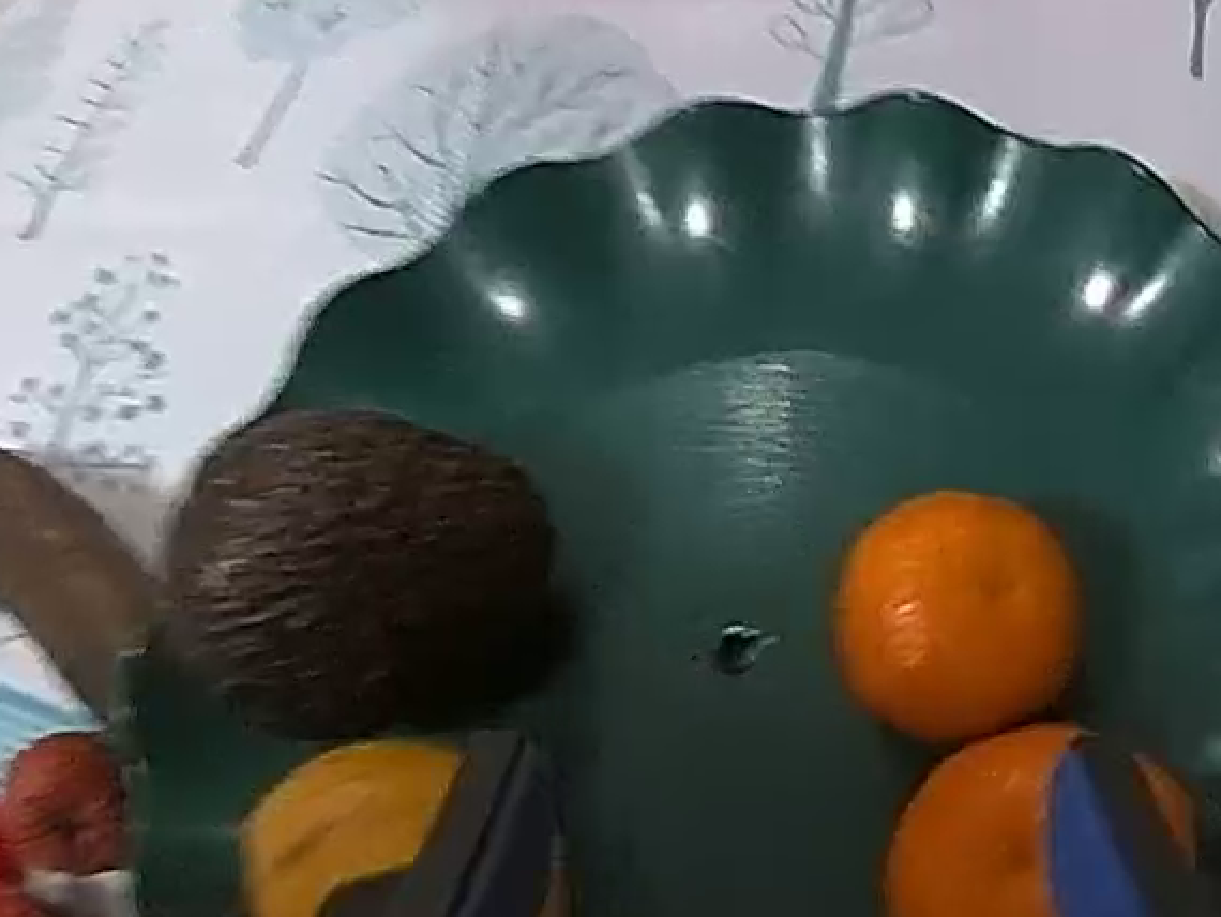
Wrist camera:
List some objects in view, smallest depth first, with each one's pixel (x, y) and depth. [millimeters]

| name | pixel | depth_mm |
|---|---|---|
| orange tangerine | [956, 618] | 197 |
| dark brown avocado | [337, 575] | 207 |

